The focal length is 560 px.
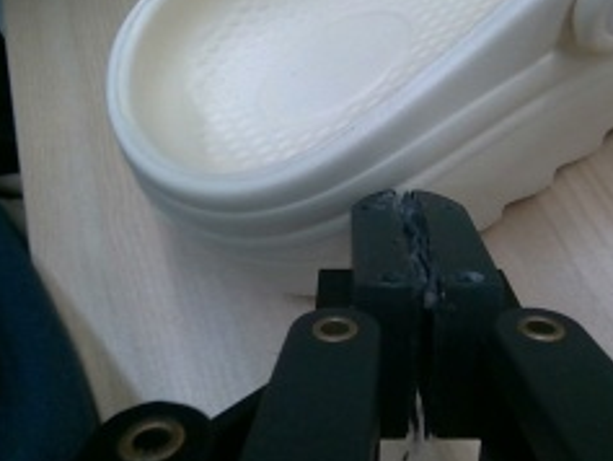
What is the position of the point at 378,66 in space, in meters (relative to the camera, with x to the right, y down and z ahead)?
(0.021, -0.046, 0.156)

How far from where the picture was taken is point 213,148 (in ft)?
0.475

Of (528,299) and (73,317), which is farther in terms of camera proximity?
(73,317)

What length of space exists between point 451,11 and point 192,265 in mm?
104

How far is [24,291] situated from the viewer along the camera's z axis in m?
0.173

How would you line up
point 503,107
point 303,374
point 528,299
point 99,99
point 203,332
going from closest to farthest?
1. point 303,374
2. point 503,107
3. point 528,299
4. point 203,332
5. point 99,99

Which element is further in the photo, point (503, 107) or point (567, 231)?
point (567, 231)

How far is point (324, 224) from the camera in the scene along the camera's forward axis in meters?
0.103

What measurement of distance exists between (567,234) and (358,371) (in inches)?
3.49

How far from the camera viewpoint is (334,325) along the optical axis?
0.234ft

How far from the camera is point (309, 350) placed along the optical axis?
2.62 inches

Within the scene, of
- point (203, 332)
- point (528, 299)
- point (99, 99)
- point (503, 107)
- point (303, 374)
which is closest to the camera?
point (303, 374)

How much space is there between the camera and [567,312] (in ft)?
0.403

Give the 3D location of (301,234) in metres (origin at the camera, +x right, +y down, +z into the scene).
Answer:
(-0.001, 0.001, 0.107)

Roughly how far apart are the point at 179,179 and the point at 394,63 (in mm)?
79

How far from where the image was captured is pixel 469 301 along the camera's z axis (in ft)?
0.236

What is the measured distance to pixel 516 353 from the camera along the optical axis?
0.064 m

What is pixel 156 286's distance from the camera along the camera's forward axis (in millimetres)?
161

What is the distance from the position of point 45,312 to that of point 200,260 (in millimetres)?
48

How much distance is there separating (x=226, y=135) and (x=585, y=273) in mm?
95

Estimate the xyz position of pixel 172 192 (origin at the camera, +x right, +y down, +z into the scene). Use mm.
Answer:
(-25, -7, 108)

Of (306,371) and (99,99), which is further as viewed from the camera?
(99,99)

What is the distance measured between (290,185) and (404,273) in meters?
0.028
